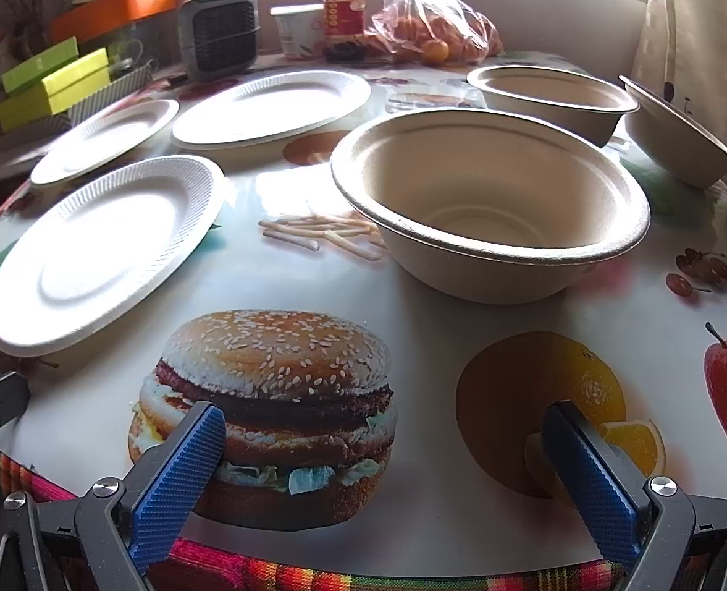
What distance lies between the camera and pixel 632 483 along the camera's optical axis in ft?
0.202

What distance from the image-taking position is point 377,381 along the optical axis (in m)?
0.126

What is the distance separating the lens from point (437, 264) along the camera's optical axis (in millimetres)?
123

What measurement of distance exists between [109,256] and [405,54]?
467 mm

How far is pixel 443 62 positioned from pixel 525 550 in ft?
1.812

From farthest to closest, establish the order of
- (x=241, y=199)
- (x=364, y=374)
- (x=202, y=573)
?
(x=241, y=199), (x=364, y=374), (x=202, y=573)

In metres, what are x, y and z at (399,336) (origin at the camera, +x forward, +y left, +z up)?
(0.139, -0.013, -0.015)

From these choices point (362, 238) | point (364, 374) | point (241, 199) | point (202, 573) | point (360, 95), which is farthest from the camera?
point (360, 95)

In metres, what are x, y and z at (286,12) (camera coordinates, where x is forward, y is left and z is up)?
(0.447, 0.121, 0.423)

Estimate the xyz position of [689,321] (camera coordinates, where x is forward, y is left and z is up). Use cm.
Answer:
(13.3, -15.6, -1.2)

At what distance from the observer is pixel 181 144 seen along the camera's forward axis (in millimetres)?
252

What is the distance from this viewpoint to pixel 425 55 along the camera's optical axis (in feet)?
1.475

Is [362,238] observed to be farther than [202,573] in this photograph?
Yes

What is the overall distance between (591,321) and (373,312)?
92mm

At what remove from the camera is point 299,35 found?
0.478 meters

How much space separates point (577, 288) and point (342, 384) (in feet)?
0.364

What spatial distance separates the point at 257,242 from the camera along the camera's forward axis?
182 mm

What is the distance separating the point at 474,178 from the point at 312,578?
0.623 ft

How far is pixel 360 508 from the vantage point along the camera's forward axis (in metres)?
0.097

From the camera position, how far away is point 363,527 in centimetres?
9.3

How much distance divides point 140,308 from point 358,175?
113mm

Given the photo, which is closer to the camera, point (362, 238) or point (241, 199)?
point (362, 238)
